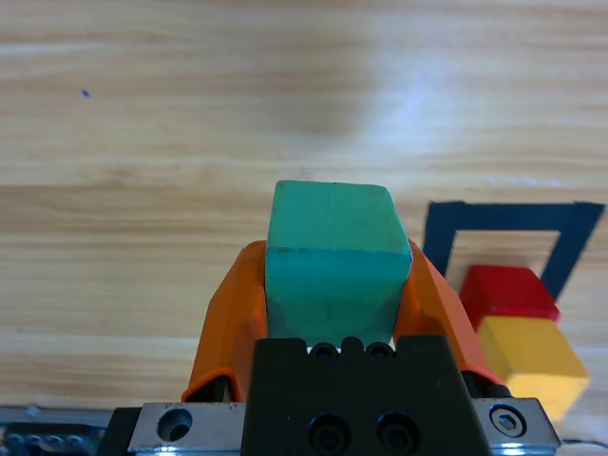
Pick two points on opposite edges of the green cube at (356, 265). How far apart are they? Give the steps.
Actual span ~ 4.1 cm
Edge pixels: (265, 261), (411, 268)
Apparent span = sqrt((411 - 265)**2 + (268 - 261)**2) = 146 px
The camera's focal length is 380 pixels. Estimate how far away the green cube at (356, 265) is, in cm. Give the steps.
Depth = focal length * actual span / apparent span = 380 * 4.1 / 146 = 10.7 cm
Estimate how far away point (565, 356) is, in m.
0.191
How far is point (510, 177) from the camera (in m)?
0.209
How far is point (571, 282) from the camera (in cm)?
24.9
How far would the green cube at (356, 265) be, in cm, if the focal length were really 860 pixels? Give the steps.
Depth = focal length * actual span / apparent span = 860 * 4.1 / 146 = 24.2 cm
